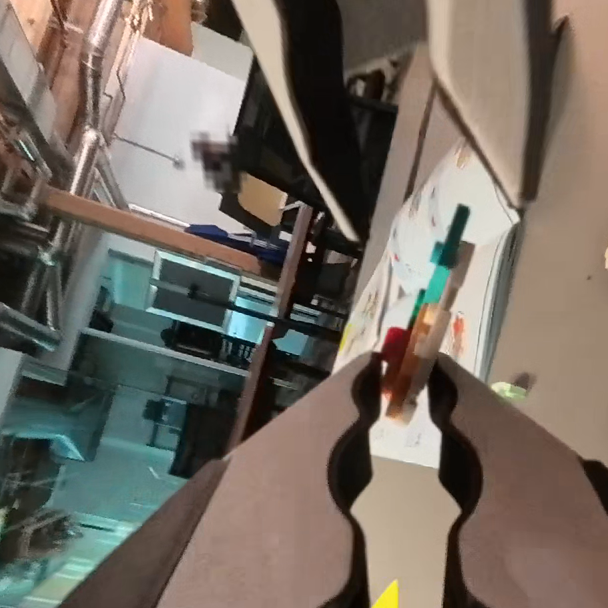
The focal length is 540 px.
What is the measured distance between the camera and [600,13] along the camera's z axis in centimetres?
25.5

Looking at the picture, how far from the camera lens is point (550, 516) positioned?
73 mm

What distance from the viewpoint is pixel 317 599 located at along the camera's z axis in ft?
0.21

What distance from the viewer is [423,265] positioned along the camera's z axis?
38.0cm

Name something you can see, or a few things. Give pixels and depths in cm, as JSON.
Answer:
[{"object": "white half-round lego plate assembly", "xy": [436, 298], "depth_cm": 11.2}]

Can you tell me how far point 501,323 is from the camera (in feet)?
0.82

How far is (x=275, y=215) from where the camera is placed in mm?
2842

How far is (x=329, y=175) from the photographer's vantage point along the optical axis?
14.2 centimetres

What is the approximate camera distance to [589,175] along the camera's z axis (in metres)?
0.21
